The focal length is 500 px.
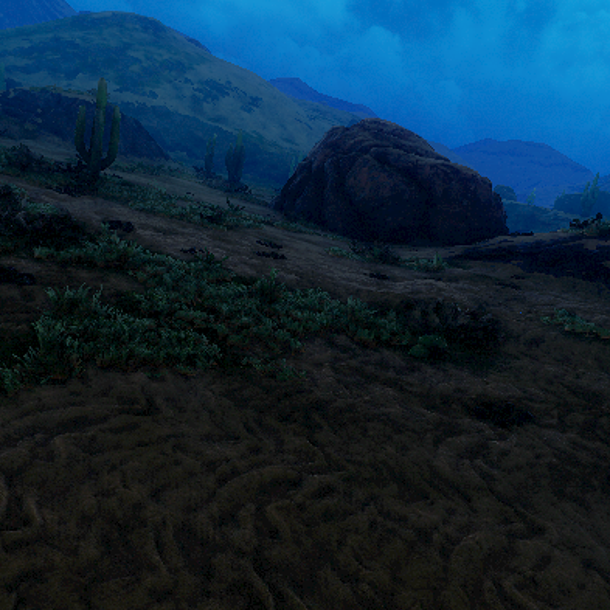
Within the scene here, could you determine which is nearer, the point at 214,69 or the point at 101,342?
the point at 101,342

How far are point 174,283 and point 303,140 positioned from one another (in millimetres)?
71241

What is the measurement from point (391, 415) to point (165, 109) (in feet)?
217

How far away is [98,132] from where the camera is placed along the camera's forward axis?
15.3 metres

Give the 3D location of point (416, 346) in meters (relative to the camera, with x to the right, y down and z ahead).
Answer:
(1.43, 0.57, 6.38)

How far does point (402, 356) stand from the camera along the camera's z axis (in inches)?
248

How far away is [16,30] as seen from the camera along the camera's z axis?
256 ft

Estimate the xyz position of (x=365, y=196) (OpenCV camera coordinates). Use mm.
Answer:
(2271, -3957, 19492)

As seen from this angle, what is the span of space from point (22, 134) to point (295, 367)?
3297 centimetres

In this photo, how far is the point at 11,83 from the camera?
181ft

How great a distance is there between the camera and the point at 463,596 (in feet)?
7.95

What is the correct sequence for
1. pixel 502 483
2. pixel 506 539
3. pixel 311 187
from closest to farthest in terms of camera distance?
pixel 506 539
pixel 502 483
pixel 311 187

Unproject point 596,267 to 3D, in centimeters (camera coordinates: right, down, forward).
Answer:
(721, -84, 1257)

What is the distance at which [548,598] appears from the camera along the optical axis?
8.41ft

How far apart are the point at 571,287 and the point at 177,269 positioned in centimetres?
935

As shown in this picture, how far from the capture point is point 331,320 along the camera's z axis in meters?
6.70

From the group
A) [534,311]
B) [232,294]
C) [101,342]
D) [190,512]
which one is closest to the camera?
[190,512]

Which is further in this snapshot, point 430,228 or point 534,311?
point 430,228

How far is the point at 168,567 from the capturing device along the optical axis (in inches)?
86.8

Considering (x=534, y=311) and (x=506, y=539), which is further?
(x=534, y=311)

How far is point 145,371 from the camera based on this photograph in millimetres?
4202

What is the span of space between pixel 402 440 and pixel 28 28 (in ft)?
311

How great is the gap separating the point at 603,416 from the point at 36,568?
18.9 ft
